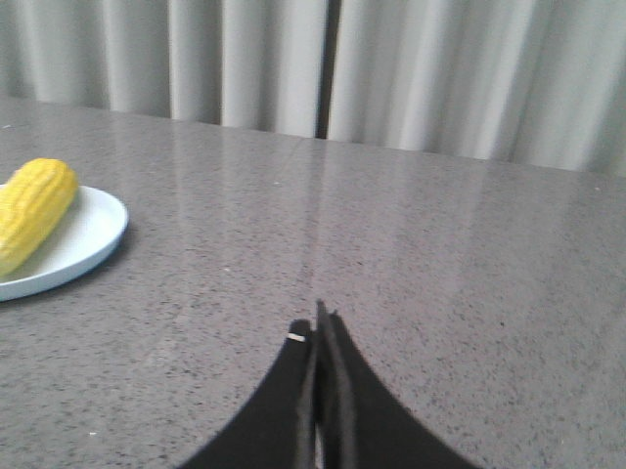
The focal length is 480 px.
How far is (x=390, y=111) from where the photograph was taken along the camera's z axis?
2.435 feet

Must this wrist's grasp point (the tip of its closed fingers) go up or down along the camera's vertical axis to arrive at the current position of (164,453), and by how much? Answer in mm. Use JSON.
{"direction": "down", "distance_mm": 86}

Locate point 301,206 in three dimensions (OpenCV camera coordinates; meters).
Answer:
(-0.009, -0.018, 0.531)

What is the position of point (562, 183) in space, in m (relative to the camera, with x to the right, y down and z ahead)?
(0.349, -0.055, 0.670)

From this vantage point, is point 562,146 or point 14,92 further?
point 14,92

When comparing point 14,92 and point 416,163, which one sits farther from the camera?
point 14,92

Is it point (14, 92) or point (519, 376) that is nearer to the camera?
point (519, 376)

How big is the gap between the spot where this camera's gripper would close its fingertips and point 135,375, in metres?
0.216

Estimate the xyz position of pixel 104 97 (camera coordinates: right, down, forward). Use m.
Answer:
(-0.351, -0.215, 0.829)

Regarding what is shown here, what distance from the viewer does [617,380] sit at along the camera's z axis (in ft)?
1.059

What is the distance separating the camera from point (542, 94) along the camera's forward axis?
0.692 meters

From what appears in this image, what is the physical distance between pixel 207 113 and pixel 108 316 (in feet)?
1.738

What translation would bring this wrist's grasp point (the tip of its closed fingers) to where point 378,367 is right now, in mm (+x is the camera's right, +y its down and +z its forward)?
(41, 62, 198)

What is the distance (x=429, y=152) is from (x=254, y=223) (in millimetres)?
370

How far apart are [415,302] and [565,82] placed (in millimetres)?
475

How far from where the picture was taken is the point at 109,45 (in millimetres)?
754

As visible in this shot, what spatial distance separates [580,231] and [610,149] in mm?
262

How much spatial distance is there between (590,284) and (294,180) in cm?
33.5

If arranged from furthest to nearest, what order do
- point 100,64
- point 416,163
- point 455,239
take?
point 100,64
point 416,163
point 455,239

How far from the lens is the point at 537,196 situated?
2.018 ft

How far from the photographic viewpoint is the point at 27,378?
28.5cm

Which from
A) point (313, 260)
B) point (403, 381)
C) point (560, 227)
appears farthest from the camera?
point (560, 227)

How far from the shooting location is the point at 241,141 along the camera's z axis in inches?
28.58

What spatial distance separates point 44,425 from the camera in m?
0.258

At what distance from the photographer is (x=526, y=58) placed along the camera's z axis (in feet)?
2.170

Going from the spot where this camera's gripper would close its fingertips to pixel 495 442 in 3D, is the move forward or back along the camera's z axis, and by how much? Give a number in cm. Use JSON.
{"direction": "forward", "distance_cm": 15.3}

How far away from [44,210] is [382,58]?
51.0cm
